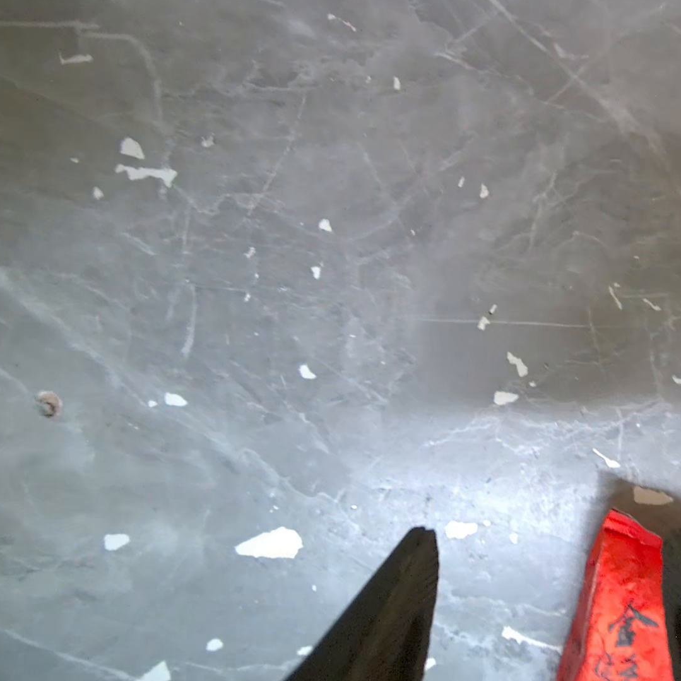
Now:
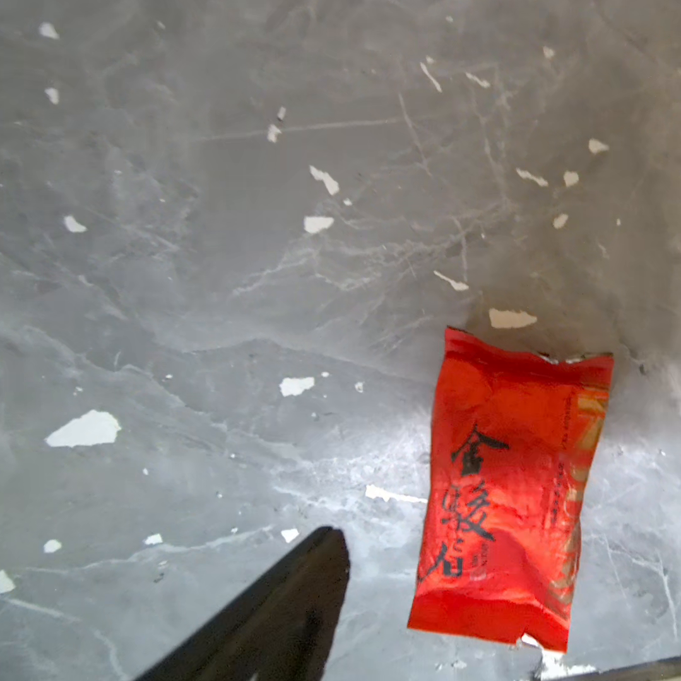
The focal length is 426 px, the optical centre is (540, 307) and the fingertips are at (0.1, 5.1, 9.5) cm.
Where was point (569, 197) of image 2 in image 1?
out of view
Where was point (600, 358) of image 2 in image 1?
out of view
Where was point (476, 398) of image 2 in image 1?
[631, 576]
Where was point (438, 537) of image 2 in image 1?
out of view
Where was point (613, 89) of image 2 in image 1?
out of view
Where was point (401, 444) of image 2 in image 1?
[541, 593]
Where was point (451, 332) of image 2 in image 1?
[612, 512]
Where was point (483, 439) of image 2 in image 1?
[637, 615]
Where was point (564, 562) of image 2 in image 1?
out of view
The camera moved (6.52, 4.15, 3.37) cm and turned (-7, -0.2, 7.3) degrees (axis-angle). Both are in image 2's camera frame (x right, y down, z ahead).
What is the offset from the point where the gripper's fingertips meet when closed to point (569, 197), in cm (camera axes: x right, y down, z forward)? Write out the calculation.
Match in image 1: out of view, so can't triangulate
Depth ≈ 14.6 cm
Right of the camera ≈ 1.0 cm
Down from the camera ≈ -3.5 cm
From the fingertips = (right, down, depth) − fingertips = (1.0, -3.5, 14.6) − (0.1, 5.1, 9.5) = (0.9, -8.6, 5.1) cm
Would closing now pinch that exact spot? no
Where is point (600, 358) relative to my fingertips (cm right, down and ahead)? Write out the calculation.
Match in image 1: out of view, so can't triangulate
Depth ≈ 14.3 cm
Right of the camera = (x − centre x) × depth ÷ focal length = (600 − 540) × 14.3 ÷ 426 = 2.0 cm
Down from the camera = (y − centre y) × depth ÷ focal length = (358 − 307) × 14.3 ÷ 426 = 1.7 cm
From the fingertips = (right, down, depth) − fingertips = (2.0, 1.7, 14.3) − (0.1, 5.1, 9.5) = (1.9, -3.4, 4.8) cm
Would closing now pinch that exact spot? no
